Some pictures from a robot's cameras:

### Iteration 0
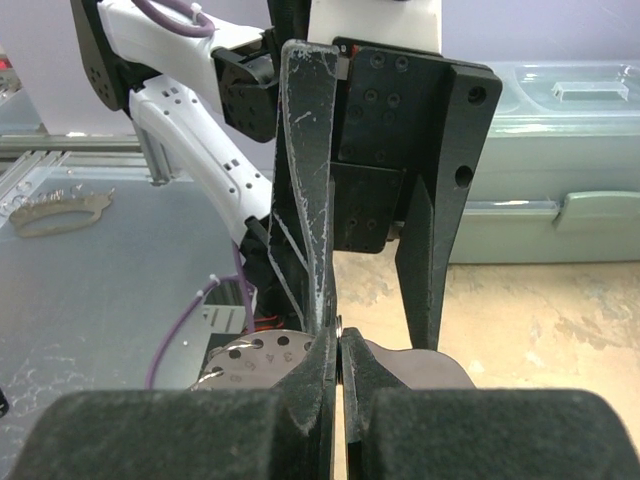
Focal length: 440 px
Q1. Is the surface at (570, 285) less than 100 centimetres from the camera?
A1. Yes

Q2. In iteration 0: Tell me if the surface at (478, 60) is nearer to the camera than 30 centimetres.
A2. No

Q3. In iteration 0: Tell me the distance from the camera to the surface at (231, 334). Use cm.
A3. The surface at (231, 334) sits about 52.6 centimetres away.


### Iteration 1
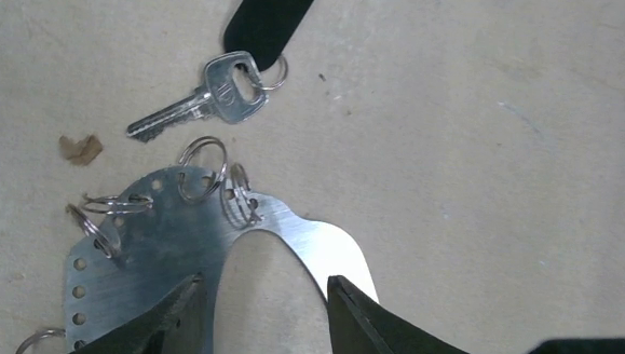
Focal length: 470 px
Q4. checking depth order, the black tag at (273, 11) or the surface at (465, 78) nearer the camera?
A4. Pretty sure it's the black tag at (273, 11).

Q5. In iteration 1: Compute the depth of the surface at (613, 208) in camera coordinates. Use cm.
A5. 24.1 centimetres or so.

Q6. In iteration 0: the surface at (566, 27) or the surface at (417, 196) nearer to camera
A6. The nearer one is the surface at (417, 196).


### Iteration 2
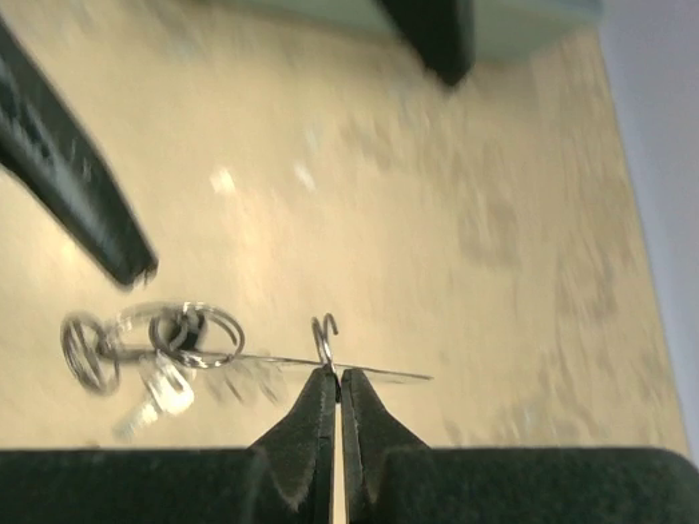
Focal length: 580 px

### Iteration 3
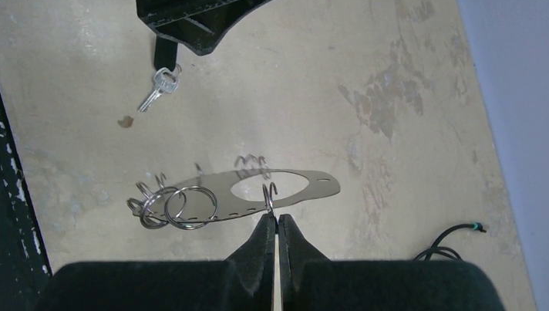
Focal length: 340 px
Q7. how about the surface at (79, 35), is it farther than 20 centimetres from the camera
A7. Yes

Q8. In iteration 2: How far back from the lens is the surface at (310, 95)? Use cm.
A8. The depth is 49.7 centimetres.

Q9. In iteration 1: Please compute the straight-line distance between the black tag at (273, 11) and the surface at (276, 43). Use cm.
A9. Estimated: 1.1 centimetres.


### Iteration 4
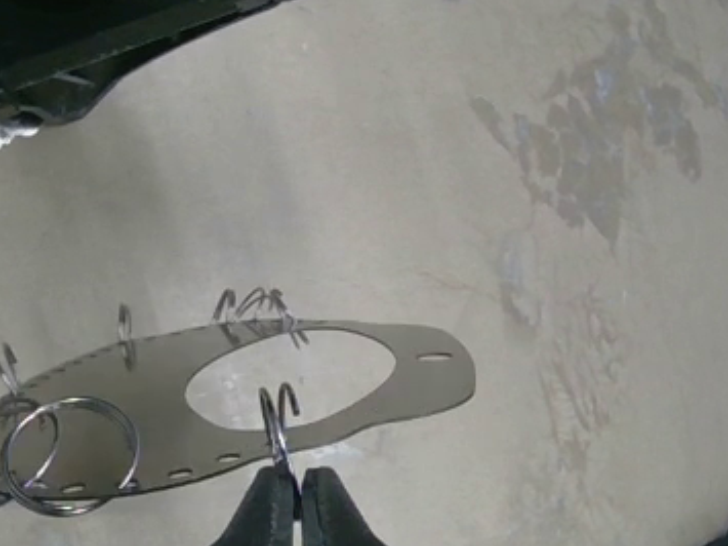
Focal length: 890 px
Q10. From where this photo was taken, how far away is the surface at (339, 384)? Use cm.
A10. 39.8 centimetres.


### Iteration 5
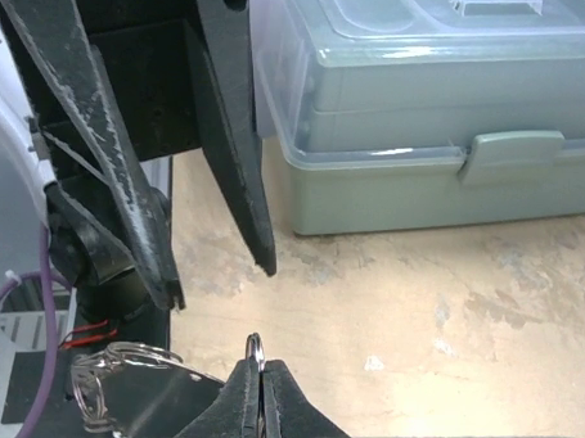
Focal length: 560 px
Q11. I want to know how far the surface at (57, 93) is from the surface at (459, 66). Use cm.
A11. Just about 40.5 centimetres.

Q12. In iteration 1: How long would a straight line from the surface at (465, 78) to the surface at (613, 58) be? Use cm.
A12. The distance is about 8.6 centimetres.

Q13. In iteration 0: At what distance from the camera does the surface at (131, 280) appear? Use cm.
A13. Somewhere near 60.0 centimetres.

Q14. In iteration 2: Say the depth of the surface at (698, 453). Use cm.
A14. Depth: 65.1 centimetres.

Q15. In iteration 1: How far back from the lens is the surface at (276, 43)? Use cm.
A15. Looks like 17.5 centimetres.

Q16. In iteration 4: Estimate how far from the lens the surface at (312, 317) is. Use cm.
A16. Roughly 39.5 centimetres.

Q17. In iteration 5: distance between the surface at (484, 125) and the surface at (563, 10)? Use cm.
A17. Somewhere around 13.8 centimetres.

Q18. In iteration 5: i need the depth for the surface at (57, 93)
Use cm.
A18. About 15.0 centimetres from the camera.

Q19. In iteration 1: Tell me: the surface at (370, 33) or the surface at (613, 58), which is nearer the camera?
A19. The nearer one is the surface at (370, 33).

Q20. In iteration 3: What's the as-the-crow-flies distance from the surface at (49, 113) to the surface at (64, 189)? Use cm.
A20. The distance is about 7.0 centimetres.

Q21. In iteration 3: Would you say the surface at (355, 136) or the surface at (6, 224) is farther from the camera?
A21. The surface at (355, 136) is the more distant one.

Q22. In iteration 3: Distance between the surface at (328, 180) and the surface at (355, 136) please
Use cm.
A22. Around 7.9 centimetres, point to point.

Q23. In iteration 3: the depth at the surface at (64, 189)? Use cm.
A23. It's roughly 30.1 centimetres from the lens.

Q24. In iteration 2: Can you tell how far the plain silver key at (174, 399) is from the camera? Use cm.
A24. Maybe 37.8 centimetres.

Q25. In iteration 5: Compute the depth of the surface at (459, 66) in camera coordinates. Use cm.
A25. The depth is 48.7 centimetres.

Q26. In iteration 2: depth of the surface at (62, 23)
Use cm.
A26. Around 40.2 centimetres.

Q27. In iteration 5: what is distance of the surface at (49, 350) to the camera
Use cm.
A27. 45.4 centimetres, roughly.

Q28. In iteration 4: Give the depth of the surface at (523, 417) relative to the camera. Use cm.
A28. Somewhere near 45.1 centimetres.

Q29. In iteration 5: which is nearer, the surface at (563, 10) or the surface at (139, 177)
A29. The surface at (139, 177) is nearer the lens.

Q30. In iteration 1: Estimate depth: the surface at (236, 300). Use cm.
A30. I'd say 17.5 centimetres.

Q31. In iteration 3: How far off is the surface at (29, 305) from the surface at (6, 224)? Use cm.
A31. It comes to 6.9 centimetres.

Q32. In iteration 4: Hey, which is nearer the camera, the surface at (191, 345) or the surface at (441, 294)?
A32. It looks like the surface at (191, 345) is nearer.

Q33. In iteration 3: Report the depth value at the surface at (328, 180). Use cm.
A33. Somewhere near 43.5 centimetres.

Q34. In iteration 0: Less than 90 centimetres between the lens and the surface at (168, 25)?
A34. Yes

